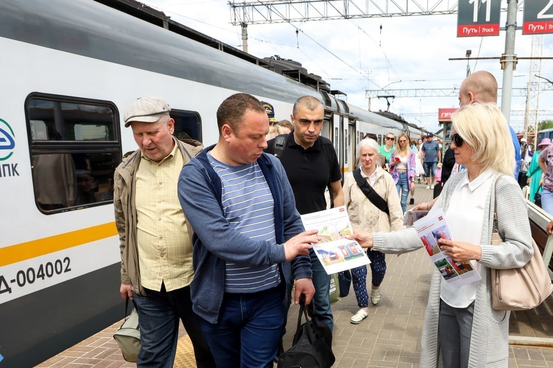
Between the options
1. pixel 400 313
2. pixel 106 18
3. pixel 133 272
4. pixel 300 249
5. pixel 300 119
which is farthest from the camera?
pixel 400 313

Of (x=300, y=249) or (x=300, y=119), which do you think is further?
(x=300, y=119)

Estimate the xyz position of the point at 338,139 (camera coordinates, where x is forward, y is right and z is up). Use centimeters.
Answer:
(1143, 170, 123)

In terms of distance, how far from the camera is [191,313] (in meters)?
2.54

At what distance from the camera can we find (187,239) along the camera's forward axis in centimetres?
246

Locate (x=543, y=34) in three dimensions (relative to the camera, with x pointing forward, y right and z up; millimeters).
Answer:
(7367, 4712, 2647)

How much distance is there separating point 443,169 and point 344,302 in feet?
6.35

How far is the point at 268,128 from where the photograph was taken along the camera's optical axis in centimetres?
200

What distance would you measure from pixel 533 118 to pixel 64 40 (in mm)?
61301

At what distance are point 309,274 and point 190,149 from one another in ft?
3.54

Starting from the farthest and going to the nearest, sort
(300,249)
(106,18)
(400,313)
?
(400,313)
(106,18)
(300,249)

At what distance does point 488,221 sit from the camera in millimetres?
2021

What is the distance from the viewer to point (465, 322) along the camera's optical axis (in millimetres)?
2092

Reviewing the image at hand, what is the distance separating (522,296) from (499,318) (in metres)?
0.16

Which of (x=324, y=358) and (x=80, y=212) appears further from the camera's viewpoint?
(x=80, y=212)

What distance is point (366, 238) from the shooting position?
235 cm

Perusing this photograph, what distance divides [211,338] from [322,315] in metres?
1.34

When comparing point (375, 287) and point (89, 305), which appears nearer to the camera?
point (89, 305)

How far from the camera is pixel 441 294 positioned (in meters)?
2.25

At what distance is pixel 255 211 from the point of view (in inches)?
80.3

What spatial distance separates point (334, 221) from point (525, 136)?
2535cm

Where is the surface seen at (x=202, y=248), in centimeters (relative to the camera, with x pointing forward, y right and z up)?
(205, -36, -32)

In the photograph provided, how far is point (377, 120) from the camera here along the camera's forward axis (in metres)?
19.1
